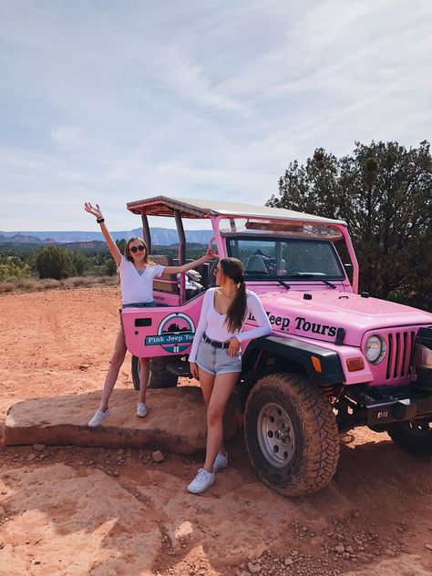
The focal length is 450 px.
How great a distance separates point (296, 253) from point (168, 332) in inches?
60.6

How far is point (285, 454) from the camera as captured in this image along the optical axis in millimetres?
3248

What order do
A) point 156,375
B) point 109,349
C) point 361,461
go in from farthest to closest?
point 109,349, point 156,375, point 361,461

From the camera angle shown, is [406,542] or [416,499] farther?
[416,499]

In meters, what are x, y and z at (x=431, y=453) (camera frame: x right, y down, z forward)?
(1.85, 1.42, 3.85)

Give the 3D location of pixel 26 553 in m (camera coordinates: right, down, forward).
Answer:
(-1.10, 1.55, 2.61)

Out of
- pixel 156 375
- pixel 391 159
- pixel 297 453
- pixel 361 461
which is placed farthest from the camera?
pixel 391 159

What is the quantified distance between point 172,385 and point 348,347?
8.87 feet

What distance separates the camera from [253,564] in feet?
8.39

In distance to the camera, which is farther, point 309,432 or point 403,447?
point 403,447

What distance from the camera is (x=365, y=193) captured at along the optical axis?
10.5m

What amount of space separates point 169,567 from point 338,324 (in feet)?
5.99

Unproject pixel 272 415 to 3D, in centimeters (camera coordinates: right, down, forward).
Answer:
(42, 95, 333)

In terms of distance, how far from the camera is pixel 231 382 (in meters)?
3.23

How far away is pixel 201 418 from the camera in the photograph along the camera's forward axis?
13.1ft

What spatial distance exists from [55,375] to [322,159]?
849cm

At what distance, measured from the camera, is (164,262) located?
5.38 meters

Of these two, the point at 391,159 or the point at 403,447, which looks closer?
the point at 403,447

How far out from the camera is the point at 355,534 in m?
2.89

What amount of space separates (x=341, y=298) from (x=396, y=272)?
6.66 meters

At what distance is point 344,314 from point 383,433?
6.32ft

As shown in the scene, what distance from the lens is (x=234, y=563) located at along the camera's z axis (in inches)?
101

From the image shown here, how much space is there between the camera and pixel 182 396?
14.7 ft
